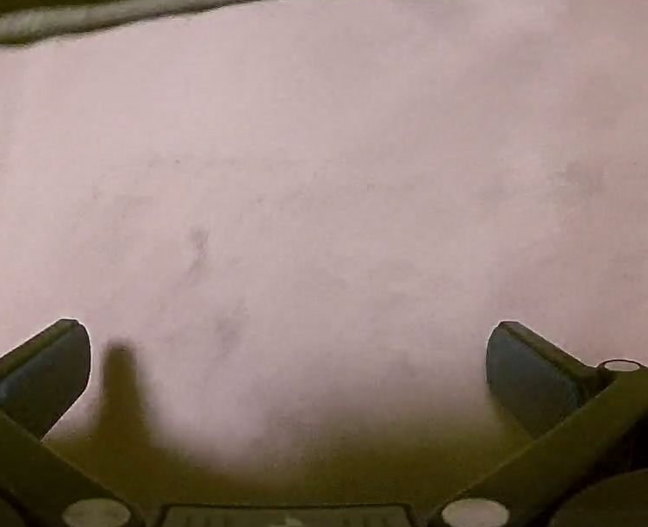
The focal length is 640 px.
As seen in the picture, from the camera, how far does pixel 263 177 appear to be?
0.199 m

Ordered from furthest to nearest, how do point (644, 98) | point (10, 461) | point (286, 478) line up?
1. point (644, 98)
2. point (286, 478)
3. point (10, 461)

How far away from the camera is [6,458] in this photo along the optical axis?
6.8cm

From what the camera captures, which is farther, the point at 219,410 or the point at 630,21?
the point at 630,21

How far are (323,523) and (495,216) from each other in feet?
0.478

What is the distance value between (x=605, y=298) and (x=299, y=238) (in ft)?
0.307

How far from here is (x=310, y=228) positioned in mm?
191

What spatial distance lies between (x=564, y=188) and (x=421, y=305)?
0.062 metres

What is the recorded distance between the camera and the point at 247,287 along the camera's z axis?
7.20 inches

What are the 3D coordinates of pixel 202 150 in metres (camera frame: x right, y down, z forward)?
(-0.039, -0.036, 0.203)

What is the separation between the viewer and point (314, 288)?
0.600 ft

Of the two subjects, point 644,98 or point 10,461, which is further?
point 644,98

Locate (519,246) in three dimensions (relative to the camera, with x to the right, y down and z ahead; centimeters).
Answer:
(5.9, -0.4, 18.6)

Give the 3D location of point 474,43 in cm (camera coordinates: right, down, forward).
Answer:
(5.6, -7.9, 22.1)

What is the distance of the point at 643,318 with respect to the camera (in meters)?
0.174

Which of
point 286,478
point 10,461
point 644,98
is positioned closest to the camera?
point 10,461

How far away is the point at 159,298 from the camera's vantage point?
0.181 meters

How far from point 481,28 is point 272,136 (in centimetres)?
9.1

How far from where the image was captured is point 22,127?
20.8 centimetres

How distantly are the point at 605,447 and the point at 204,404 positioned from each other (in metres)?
0.117

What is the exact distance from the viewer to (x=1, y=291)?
0.182m

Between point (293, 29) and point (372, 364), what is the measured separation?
0.418 feet
